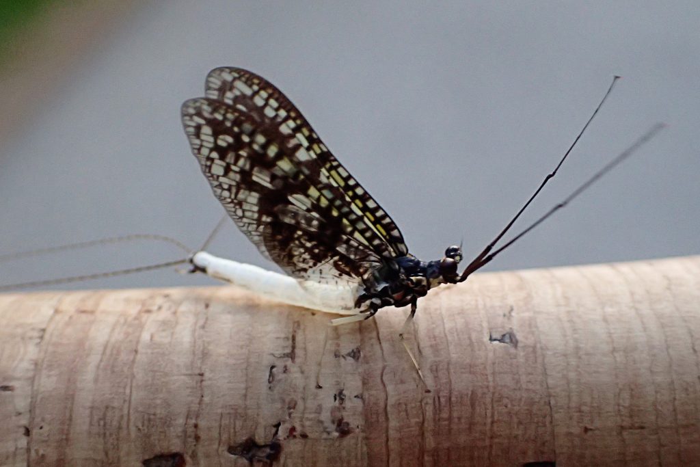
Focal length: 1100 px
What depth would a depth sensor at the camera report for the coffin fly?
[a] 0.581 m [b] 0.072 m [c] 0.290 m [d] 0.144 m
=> b
